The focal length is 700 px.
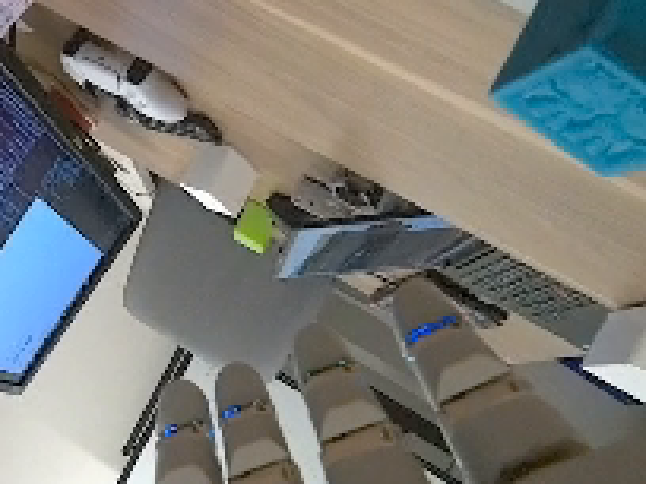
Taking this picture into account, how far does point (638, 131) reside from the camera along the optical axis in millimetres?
276

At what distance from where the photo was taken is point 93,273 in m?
1.188

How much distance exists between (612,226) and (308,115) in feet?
0.658

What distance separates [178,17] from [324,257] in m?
0.347

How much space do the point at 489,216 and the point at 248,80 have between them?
19.0cm

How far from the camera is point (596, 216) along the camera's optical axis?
478 mm

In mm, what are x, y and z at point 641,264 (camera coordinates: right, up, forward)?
(183, -19, 509)

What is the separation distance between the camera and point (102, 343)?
223.7cm

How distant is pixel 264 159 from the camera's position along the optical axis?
3.164 feet

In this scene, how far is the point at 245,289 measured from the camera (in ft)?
5.295

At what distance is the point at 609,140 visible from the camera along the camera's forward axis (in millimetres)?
289

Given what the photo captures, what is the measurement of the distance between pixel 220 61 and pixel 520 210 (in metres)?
0.222

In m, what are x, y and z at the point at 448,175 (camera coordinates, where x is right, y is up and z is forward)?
(0.075, 0.036, 0.528)

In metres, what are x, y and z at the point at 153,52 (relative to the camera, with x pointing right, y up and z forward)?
(-0.139, 0.139, 0.577)

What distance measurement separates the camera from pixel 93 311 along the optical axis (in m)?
2.257

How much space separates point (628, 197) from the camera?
0.440 metres
